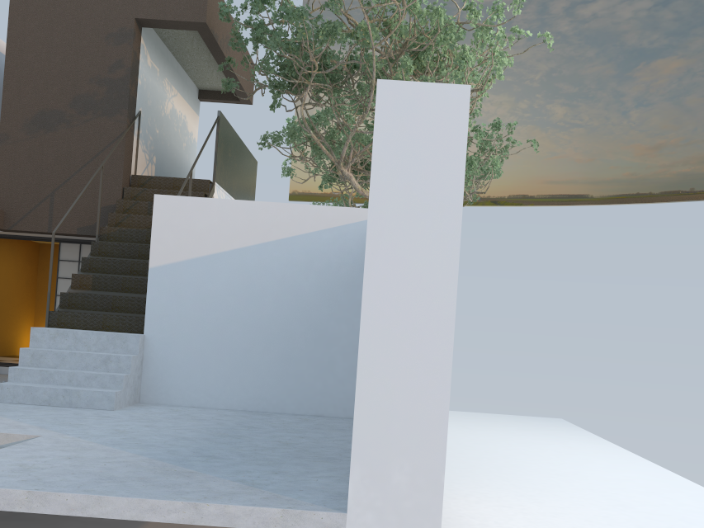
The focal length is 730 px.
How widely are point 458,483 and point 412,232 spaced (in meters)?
5.29

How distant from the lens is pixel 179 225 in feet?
26.0

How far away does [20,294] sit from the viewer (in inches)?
514

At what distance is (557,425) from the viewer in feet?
48.7

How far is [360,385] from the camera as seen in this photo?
3.71 metres

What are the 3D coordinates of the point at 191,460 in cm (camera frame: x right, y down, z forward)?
(-106, 130, 477)

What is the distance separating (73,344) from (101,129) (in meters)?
3.75

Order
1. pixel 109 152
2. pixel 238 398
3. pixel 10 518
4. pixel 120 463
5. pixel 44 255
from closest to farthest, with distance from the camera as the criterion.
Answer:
pixel 120 463, pixel 10 518, pixel 238 398, pixel 109 152, pixel 44 255

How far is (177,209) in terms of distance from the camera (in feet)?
26.1

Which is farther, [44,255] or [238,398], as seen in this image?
[44,255]

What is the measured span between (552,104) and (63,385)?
55.0ft

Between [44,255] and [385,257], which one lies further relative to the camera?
[44,255]

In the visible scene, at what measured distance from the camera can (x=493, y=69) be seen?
8.61 metres

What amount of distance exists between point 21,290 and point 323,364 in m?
7.75

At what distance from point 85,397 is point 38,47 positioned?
570 cm

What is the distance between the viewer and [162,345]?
7.81 meters

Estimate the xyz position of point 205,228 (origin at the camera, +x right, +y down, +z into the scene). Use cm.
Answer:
(-157, -38, 791)

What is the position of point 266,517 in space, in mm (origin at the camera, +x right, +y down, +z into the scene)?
(-436, 1300, 3664)

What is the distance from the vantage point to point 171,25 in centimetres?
1056

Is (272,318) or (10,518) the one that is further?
(272,318)

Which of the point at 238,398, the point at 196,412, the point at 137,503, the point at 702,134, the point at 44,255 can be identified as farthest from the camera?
the point at 702,134

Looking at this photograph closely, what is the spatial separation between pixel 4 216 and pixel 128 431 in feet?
18.5

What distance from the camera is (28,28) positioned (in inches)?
411
